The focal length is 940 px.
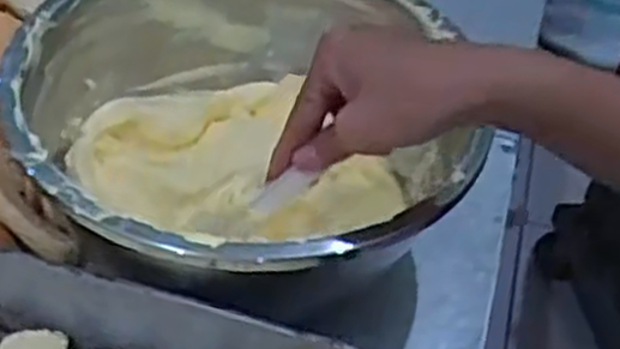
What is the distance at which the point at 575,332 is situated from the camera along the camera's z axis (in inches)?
55.28

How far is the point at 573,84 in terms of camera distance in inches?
17.65

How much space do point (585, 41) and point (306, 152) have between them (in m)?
1.489

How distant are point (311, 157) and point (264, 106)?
0.184 meters

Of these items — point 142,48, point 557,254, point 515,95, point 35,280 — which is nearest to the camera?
point 515,95

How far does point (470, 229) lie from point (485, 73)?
0.209 m

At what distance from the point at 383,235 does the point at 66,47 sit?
256mm

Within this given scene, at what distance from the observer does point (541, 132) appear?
45.8 centimetres

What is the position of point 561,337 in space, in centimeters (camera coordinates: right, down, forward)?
(36.0, 23.6, 138.6)

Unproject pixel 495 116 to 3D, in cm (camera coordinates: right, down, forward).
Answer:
(8.8, -2.7, 46.1)

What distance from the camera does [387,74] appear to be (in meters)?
0.474

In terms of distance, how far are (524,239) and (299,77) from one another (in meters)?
0.863

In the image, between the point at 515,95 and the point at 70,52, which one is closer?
the point at 515,95

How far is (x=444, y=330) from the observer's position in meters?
0.605

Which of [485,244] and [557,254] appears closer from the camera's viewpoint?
[485,244]

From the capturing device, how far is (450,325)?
0.609 metres

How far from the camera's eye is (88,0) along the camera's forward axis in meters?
0.616

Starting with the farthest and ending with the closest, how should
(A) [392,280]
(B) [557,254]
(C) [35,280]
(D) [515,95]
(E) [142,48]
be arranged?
1. (B) [557,254]
2. (E) [142,48]
3. (A) [392,280]
4. (C) [35,280]
5. (D) [515,95]

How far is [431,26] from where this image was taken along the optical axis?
644 mm

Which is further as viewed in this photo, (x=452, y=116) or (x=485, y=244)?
(x=485, y=244)

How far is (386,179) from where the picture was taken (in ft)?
2.164

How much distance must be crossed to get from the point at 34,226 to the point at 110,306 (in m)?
0.104

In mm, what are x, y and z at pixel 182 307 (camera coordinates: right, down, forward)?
(-69, 72, 503)
